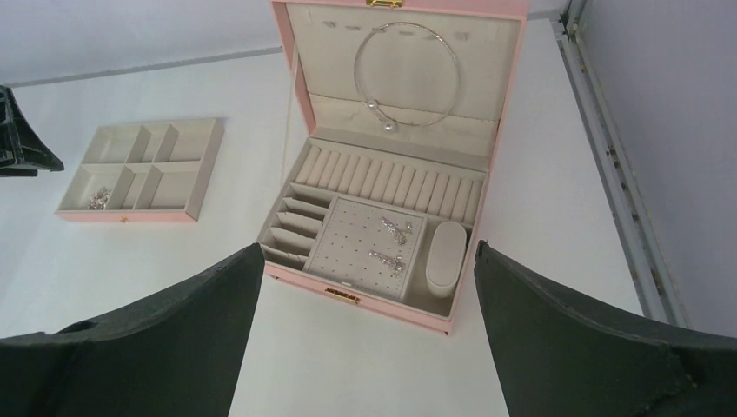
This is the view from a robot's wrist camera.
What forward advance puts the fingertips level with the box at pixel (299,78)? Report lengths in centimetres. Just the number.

29.6

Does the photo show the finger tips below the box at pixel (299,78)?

yes

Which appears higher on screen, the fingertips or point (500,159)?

point (500,159)

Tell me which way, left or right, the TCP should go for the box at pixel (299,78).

left

